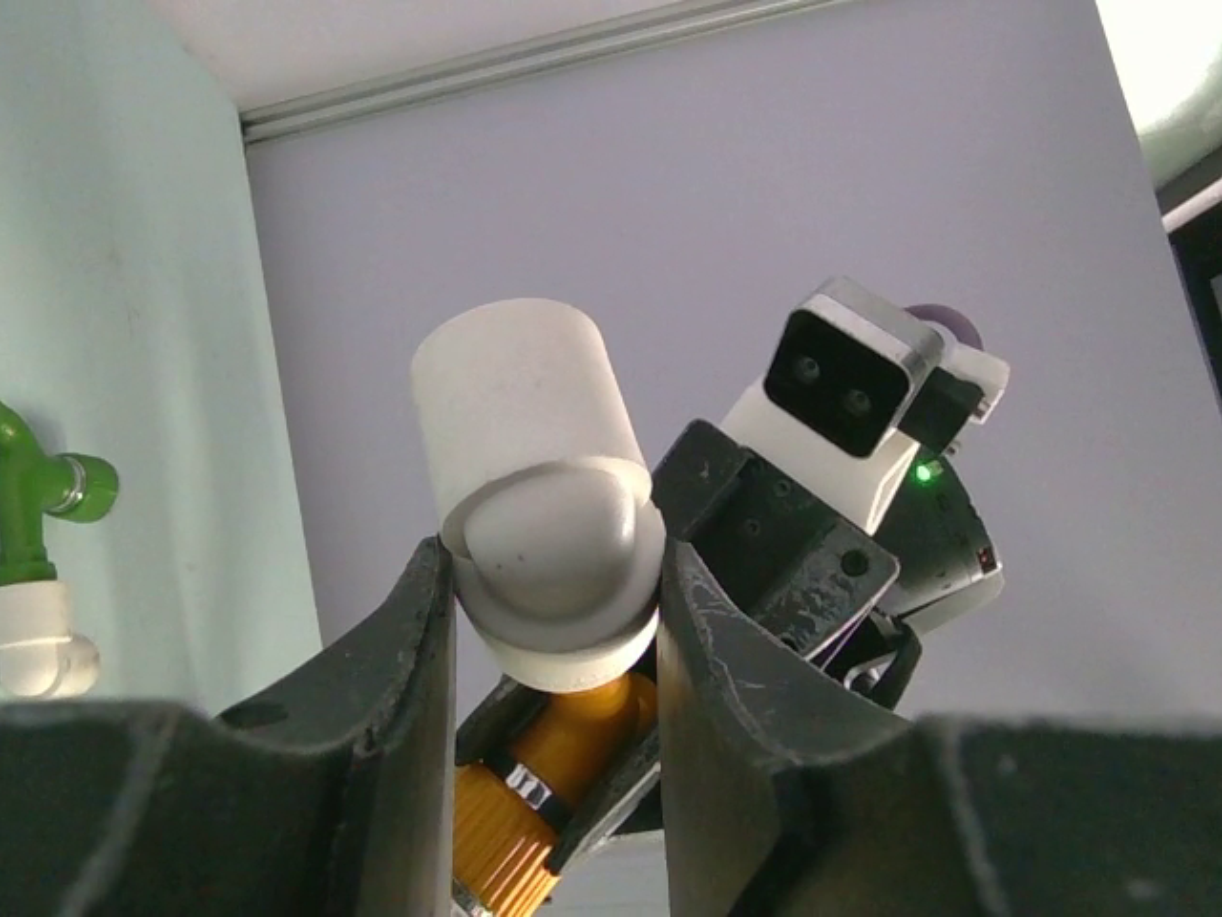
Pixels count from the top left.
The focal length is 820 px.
If we moved the green faucet instead of the camera, which way sideways would it need to go to be horizontally centred in the photo?
[A] left
[B] right

[B] right

Based on the image, is the white elbow fitting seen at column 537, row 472 less than 2.3 in across?
[A] Yes
[B] No

[A] Yes

Is the green faucet farther from the camera or closer to it than the white elbow fitting?
[A] farther
[B] closer

[A] farther

Getting the green faucet to the white elbow fitting means moving it which way on screen, right or left?
[A] left
[B] right

[B] right

